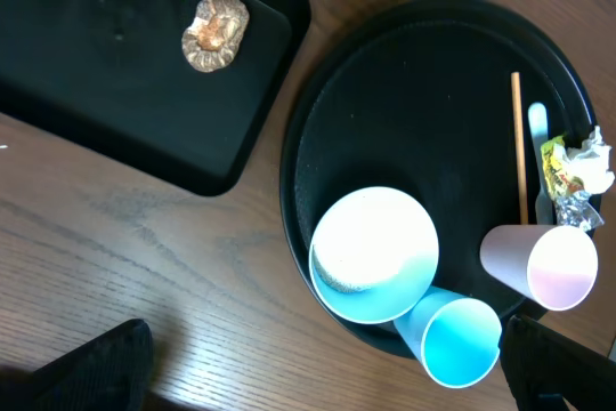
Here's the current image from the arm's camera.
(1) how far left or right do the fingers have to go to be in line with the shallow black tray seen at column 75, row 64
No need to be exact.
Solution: Left by 8 inches.
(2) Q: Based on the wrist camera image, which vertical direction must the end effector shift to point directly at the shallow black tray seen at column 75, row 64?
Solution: Up.
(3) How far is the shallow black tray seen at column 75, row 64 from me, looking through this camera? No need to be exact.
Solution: 12 inches.
